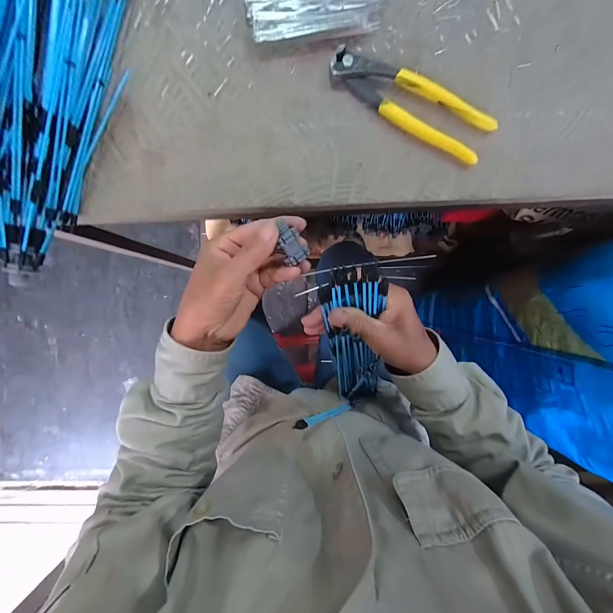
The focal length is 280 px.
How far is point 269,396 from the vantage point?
1.514ft

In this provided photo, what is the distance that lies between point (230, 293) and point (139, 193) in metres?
0.162

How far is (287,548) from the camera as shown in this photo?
0.172 m

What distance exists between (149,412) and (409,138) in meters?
0.352

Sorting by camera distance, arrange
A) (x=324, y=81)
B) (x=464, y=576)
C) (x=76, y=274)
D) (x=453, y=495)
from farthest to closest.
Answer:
(x=76, y=274) → (x=324, y=81) → (x=453, y=495) → (x=464, y=576)

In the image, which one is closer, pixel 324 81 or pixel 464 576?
pixel 464 576

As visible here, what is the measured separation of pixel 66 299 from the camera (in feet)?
3.434

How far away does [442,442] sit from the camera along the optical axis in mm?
303

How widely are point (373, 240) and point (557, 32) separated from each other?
603mm

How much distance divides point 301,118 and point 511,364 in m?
0.567

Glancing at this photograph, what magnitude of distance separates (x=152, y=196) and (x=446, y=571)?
37.1cm

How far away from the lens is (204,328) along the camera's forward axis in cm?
23.1

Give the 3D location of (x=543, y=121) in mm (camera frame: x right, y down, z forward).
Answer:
(234, -182, 278)

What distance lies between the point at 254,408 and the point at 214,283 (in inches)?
11.78

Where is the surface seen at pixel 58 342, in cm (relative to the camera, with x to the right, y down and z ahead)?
(-91.6, 13.4, 104.0)

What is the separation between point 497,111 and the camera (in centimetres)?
27.9

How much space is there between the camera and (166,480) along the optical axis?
0.848 ft

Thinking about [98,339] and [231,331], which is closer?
[231,331]

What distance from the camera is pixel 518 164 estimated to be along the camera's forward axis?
0.279 meters

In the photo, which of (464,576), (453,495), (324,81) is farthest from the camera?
(324,81)

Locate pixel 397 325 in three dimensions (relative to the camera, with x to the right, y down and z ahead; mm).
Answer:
(81, 17, 251)

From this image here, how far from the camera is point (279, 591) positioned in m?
0.150

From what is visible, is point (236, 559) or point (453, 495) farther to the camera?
point (453, 495)
